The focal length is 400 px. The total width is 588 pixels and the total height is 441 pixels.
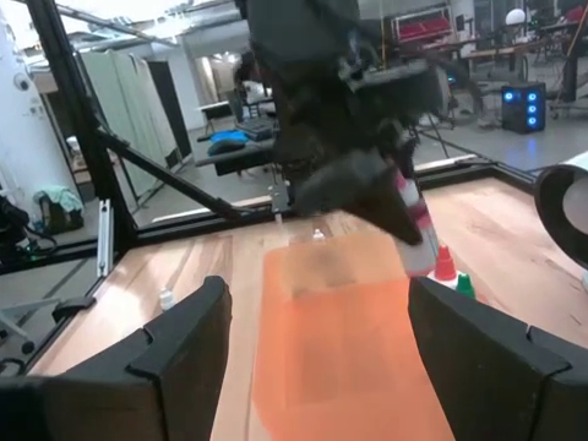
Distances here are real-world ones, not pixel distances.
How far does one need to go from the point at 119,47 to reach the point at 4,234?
457.7 cm

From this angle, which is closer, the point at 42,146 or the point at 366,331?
the point at 366,331

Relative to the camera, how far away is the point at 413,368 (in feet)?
1.128

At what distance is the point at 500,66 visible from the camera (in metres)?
4.469

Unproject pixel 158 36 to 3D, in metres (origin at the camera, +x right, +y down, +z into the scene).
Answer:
(-1.595, -2.166, 4.619)

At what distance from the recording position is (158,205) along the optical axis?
377.3cm

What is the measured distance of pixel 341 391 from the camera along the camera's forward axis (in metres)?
0.334

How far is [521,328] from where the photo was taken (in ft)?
0.244

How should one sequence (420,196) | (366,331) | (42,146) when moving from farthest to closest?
(42,146) → (366,331) → (420,196)

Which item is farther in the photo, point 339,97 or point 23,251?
point 23,251

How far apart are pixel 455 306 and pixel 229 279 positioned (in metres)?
0.508

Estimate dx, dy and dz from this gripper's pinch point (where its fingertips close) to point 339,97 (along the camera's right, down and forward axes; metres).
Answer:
(0.026, -0.110, 0.184)

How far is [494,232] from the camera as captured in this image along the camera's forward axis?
547 mm

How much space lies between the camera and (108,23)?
446.3 cm

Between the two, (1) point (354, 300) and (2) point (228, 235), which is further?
(2) point (228, 235)

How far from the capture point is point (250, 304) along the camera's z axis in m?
0.497

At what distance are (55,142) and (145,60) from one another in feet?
5.345

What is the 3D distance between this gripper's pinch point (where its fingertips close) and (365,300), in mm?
358

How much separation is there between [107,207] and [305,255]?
443mm

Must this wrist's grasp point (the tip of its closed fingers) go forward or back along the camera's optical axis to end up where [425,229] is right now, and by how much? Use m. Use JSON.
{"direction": "forward", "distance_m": 0.203}

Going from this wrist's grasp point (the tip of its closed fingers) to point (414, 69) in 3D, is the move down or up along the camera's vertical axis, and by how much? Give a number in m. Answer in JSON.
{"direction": "up", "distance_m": 0.123}

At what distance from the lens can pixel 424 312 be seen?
3.81 inches

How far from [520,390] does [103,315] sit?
57.3 cm

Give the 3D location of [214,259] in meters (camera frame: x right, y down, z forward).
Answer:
(-0.130, 0.063, 0.648)

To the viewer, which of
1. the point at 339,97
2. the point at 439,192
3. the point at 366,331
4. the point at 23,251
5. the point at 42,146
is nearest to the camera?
the point at 339,97

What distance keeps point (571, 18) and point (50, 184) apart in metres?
5.456

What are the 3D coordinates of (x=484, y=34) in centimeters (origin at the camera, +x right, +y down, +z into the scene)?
(209.1, -204.1, 441.3)
